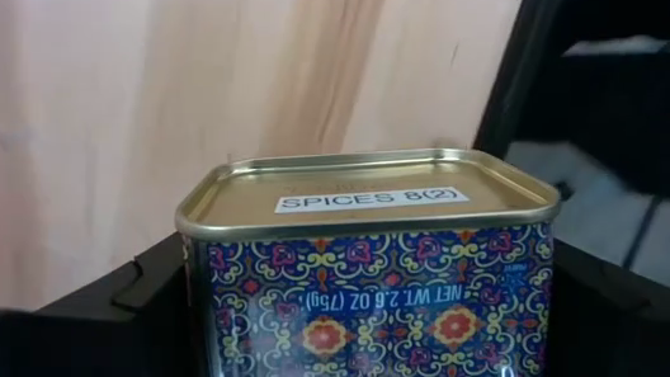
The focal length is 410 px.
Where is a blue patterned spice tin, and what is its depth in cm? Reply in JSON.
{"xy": [372, 269], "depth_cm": 6.8}
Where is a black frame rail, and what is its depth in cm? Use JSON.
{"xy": [531, 47], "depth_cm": 18.1}
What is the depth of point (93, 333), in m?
0.05
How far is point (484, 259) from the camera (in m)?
0.07
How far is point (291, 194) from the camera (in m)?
0.09
